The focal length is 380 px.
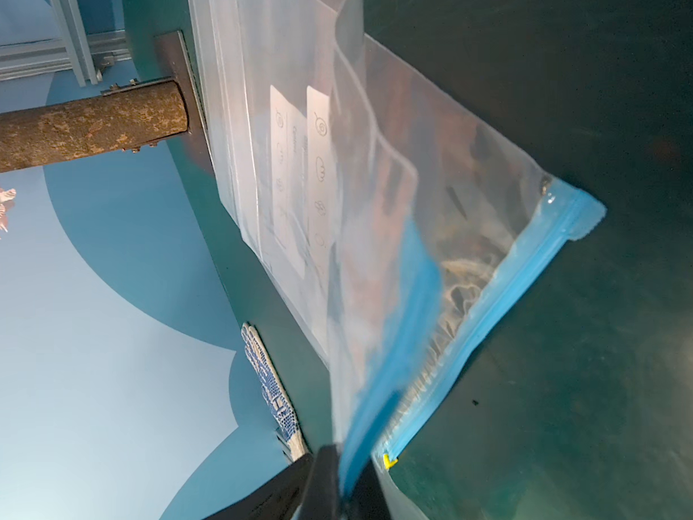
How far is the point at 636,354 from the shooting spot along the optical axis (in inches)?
4.59

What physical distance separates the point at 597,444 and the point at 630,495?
0.056 feet

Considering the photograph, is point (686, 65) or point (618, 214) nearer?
point (686, 65)

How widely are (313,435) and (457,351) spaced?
14.42 inches

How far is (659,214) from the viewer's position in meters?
0.099

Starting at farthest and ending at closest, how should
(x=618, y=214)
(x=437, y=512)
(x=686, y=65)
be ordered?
(x=437, y=512), (x=618, y=214), (x=686, y=65)

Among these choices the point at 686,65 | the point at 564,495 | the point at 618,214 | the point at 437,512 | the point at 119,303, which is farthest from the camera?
the point at 119,303

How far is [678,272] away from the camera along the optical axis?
0.330 ft

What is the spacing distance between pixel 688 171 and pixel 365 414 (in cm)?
9.1

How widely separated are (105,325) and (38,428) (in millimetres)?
180

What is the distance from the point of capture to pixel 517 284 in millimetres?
141

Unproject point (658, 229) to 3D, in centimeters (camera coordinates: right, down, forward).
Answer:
(7.8, -0.7, 10.1)

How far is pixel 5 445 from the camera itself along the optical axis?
1.934 ft

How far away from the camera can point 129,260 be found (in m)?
0.672

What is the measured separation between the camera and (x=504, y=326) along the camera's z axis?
0.507 feet

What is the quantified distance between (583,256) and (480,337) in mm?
58

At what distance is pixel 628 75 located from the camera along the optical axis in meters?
0.095

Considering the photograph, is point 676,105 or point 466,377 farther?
point 466,377

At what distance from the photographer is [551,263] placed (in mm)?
128

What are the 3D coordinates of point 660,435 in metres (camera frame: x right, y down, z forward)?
(0.093, 0.049, 0.119)

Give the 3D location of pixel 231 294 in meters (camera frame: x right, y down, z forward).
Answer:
(-0.201, 0.056, 0.651)

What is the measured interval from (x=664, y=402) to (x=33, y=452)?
2.697ft

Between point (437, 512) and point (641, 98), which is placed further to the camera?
point (437, 512)
